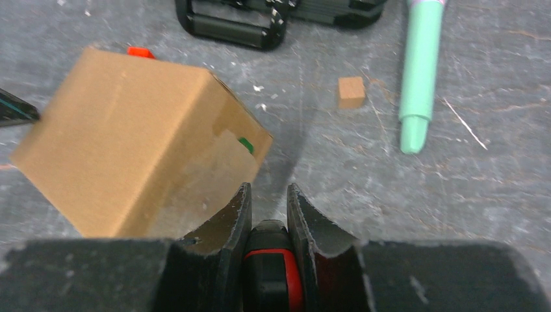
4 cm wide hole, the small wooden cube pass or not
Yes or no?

yes

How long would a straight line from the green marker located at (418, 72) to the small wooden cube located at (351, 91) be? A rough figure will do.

It comes to 7 cm.

